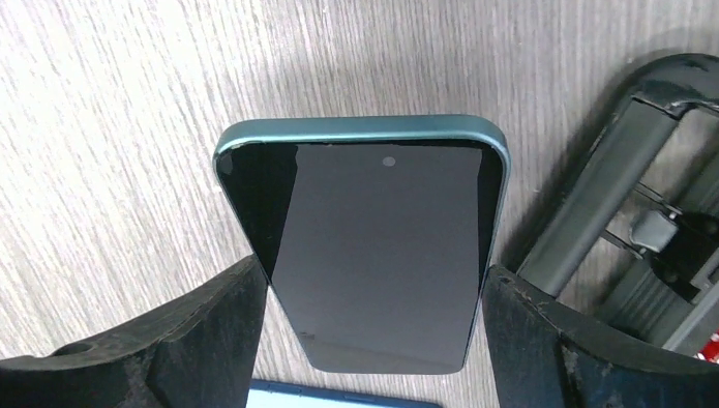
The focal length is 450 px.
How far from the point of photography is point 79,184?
0.19 m

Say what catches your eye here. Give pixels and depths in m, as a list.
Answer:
- dark-screened phone (366, 250): 0.129 m

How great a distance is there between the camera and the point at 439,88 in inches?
7.25

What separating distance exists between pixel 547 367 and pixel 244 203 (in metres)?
0.08

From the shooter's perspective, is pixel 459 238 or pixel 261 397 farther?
pixel 261 397

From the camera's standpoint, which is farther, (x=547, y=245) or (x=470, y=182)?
(x=547, y=245)

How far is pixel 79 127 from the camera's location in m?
0.18

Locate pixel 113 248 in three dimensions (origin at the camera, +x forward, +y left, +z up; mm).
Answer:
(204, 109, -20)

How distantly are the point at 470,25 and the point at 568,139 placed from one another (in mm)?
68

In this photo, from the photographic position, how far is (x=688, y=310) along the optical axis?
0.572 feet

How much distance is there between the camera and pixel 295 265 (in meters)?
0.14

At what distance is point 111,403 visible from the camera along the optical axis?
64 mm

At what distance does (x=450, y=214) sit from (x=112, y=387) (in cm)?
8.1

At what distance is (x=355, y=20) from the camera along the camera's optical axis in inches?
6.80

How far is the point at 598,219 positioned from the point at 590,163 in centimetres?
2.4

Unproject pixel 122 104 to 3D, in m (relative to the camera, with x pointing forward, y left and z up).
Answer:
(0.180, 0.092, 0.039)

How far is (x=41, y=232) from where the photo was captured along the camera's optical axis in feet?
0.65

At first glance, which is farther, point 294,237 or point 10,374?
point 294,237
